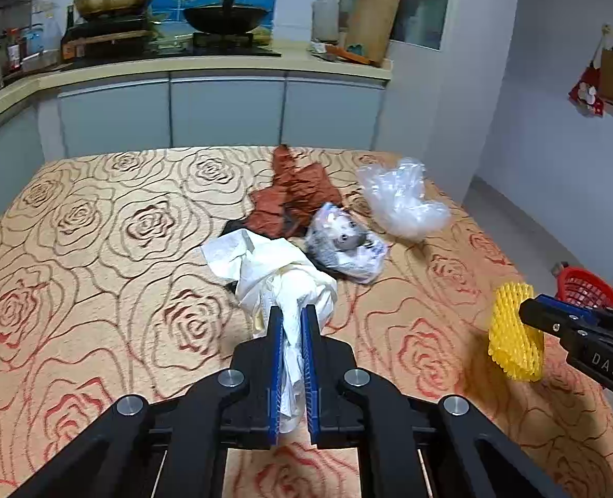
Compute the depth of the spot at pixel (81,78) in camera coordinates. Answer: 25.7 inches
For the log: distance between the spot at pixel (175,195) and the spot at pixel (534,277)? Answer: 71.9 inches
Is the spot at pixel (83,283) or is the spot at pixel (175,195) the farther one from the camera? Answer: the spot at pixel (175,195)
Give the depth of the spot at pixel (354,419) relative to the camera. Answer: 2.7 inches
How far from the camera would you say the spot at pixel (534,277) is? Answer: 57.5 inches
The spot at pixel (79,213) and the spot at pixel (317,14): which one is nearer to the camera? Answer: the spot at pixel (79,213)
